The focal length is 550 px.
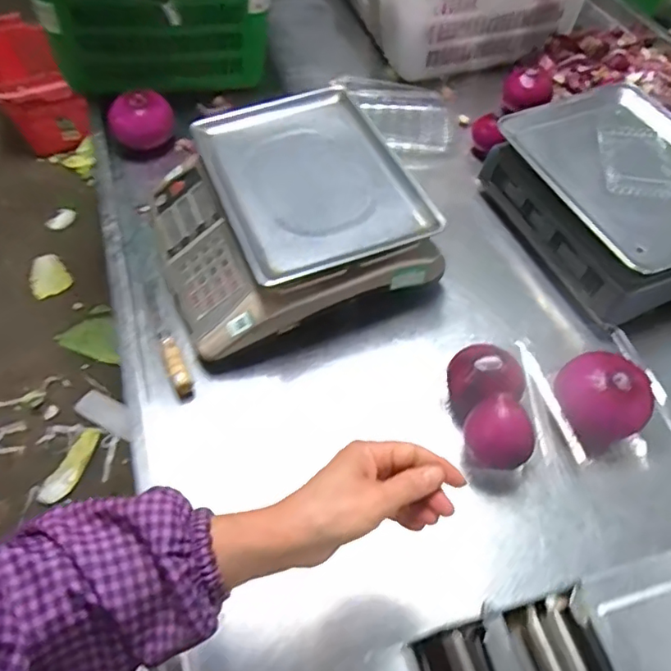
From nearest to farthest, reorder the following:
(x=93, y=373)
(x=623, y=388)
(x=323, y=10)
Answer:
(x=623, y=388) < (x=323, y=10) < (x=93, y=373)

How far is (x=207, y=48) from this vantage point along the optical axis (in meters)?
0.925

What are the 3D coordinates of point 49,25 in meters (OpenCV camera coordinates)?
(-0.468, -0.508, 0.904)

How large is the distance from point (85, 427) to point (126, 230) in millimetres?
857

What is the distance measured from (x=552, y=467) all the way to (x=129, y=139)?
0.812 m

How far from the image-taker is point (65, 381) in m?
1.560

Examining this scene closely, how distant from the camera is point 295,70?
113.5cm

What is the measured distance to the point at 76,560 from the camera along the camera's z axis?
332 mm

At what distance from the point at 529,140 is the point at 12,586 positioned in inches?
30.29

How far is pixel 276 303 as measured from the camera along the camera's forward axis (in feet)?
2.198

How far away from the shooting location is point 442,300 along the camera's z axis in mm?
764

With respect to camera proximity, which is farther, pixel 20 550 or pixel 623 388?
pixel 623 388

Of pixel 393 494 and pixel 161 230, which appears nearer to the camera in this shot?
pixel 393 494

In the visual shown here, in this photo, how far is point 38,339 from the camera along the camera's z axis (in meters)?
1.701

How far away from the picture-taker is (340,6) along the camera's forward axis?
1.242 meters

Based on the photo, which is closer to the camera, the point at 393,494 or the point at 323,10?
the point at 393,494

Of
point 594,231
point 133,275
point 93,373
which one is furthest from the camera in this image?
point 93,373

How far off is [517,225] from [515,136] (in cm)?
12.5

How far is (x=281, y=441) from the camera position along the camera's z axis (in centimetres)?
74.6

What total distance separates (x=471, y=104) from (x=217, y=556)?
34.06 inches

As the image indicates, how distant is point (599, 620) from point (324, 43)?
1252 mm

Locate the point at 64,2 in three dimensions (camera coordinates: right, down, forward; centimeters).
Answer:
(-40.1, -49.3, 81.7)

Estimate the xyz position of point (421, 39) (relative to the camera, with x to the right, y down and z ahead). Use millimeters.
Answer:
(149, -515, 962)
